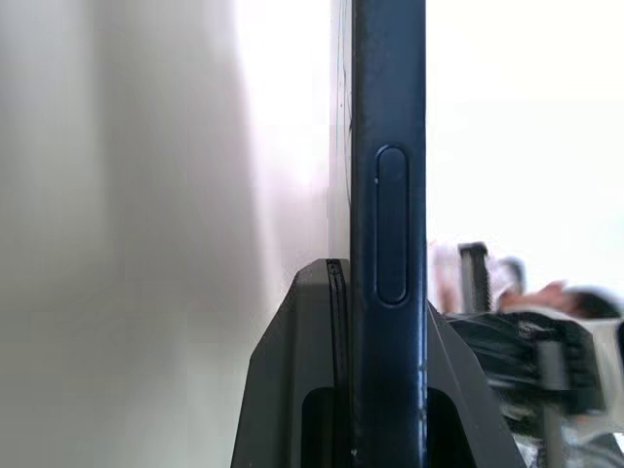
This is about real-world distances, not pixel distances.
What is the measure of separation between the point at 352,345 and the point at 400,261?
14mm

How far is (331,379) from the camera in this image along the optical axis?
0.060 metres

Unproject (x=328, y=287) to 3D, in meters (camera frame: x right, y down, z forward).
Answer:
(0.003, 0.010, 0.074)

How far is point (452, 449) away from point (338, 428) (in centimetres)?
1.7

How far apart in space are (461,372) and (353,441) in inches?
0.88

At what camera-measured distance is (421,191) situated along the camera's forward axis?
5.7 centimetres

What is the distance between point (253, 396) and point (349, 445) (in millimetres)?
16

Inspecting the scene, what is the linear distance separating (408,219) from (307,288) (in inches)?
1.02

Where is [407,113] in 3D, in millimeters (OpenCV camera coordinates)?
(14, -18, 57)

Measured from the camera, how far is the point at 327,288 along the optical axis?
0.241 ft

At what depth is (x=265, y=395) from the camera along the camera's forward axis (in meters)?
0.060

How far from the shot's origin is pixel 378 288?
56mm

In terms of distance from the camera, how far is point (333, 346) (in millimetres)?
64

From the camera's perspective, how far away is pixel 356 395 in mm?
56

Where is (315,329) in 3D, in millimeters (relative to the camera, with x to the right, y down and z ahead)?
(1, 16, 66)

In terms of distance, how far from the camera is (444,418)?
60 mm

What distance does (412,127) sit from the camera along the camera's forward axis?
57 millimetres
